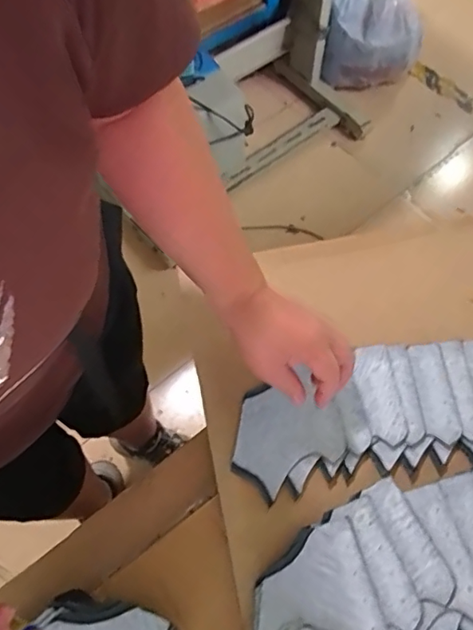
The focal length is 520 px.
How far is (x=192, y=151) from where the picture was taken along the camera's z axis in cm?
41.8

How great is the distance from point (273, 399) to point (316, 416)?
0.045 metres

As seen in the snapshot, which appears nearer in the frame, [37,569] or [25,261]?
[25,261]

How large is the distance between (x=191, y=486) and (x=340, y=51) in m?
1.599

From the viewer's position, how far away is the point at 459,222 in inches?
24.82

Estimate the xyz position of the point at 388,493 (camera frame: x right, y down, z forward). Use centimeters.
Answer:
(13.7, 16.1, 45.6)

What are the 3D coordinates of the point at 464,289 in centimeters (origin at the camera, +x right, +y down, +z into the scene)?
(26.0, -2.9, 57.4)

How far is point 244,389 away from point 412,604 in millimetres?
241

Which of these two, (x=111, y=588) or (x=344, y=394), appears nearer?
(x=111, y=588)

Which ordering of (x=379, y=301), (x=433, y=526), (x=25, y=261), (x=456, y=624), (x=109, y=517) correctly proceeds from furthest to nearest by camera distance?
1. (x=379, y=301)
2. (x=109, y=517)
3. (x=433, y=526)
4. (x=456, y=624)
5. (x=25, y=261)

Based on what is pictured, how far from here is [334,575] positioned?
0.426m

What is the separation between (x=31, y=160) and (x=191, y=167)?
19.5cm

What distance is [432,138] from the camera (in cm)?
166.7

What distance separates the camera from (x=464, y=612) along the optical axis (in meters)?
0.399

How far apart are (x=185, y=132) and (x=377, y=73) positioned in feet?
4.832

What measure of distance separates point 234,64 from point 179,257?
149.6 cm

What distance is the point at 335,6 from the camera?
5.102 feet

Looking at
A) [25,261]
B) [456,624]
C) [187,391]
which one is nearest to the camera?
[25,261]

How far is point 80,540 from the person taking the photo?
18.55 inches

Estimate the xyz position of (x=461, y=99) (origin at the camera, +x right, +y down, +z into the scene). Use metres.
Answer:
(0.786, -0.753, 1.769)

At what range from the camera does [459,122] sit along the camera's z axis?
1.715 metres

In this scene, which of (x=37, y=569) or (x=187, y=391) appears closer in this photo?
(x=37, y=569)

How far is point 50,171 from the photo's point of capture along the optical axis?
0.250 meters
